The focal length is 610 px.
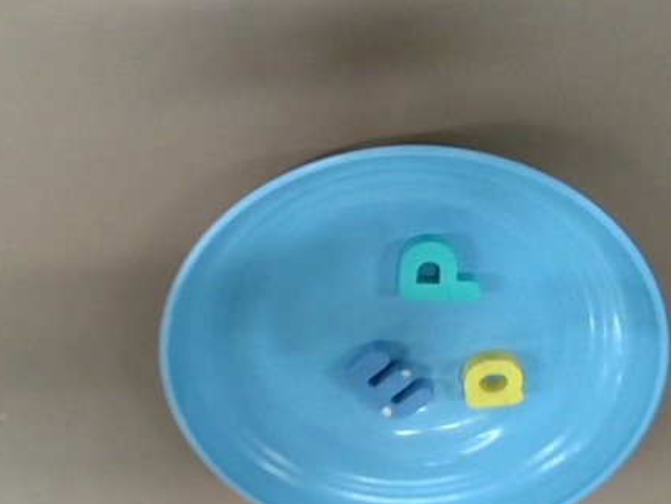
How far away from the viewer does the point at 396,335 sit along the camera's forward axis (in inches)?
10.15

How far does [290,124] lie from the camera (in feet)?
0.75

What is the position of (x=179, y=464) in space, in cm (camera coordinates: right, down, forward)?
(-8.3, 11.2, 30.7)

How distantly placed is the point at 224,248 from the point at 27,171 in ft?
0.29

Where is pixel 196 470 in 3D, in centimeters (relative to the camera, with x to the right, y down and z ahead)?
(-7.4, 11.6, 30.8)

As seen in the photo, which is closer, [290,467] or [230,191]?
[230,191]

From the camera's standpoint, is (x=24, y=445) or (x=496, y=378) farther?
(x=24, y=445)

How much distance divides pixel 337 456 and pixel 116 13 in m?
0.21

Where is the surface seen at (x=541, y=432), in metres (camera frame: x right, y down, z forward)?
(0.091, 0.080, 0.269)

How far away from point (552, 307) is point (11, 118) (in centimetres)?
22.5

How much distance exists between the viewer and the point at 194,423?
0.860 ft

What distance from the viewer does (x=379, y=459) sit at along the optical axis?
0.29 meters

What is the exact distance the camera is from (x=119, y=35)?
217mm

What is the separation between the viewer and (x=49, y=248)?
0.836 feet

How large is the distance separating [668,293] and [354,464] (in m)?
0.15

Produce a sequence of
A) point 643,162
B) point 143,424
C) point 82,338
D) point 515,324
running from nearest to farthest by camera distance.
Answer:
point 643,162
point 515,324
point 82,338
point 143,424

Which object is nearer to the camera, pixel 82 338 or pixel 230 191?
pixel 230 191

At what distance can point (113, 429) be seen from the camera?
0.30 metres

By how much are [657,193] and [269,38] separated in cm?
15.0

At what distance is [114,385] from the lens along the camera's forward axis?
286 millimetres

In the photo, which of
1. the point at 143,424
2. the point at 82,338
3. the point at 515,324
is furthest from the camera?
the point at 143,424

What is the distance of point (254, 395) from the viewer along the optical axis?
0.27m

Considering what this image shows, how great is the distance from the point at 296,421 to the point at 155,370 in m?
0.07
